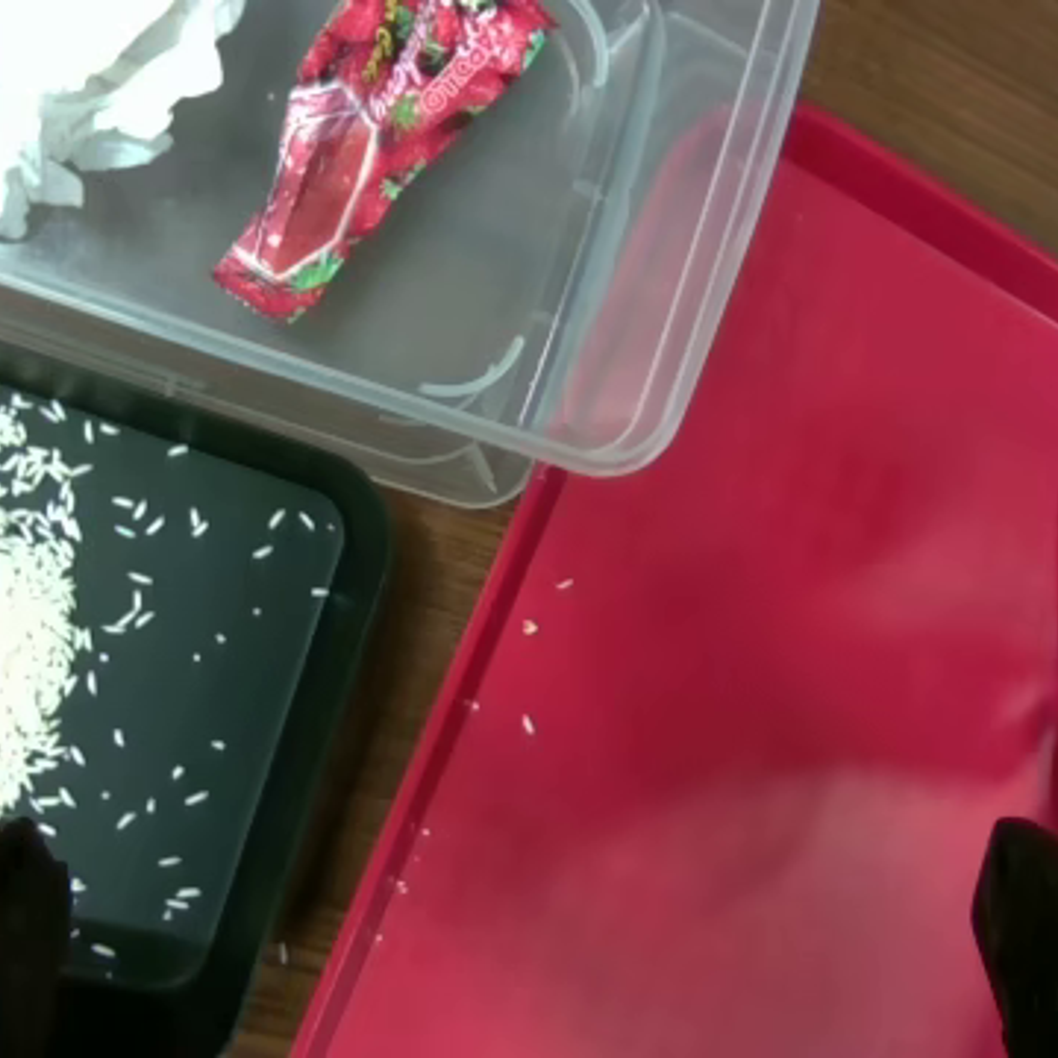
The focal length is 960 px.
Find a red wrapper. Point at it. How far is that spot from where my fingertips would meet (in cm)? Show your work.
Where the fingertips would meet: pixel (513, 870), depth ~ 9.5 cm
Red wrapper: pixel (412, 63), depth ~ 29.0 cm
Forward = object depth - fingertip depth = 29.0 - 9.5 = 19.5 cm
Right of the fingertips ~ -3.3 cm
Down from the fingertips ~ -17.7 cm
Straight-line distance = sqrt(forward**2 + right**2 + down**2) = sqrt(19.5**2 + (-3.3)**2 + (-17.7)**2) = 26.5 cm
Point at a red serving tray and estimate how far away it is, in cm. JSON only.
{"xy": [765, 680], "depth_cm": 34.7}
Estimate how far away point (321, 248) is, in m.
0.280
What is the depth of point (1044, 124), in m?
0.377
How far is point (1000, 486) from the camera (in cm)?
37.1
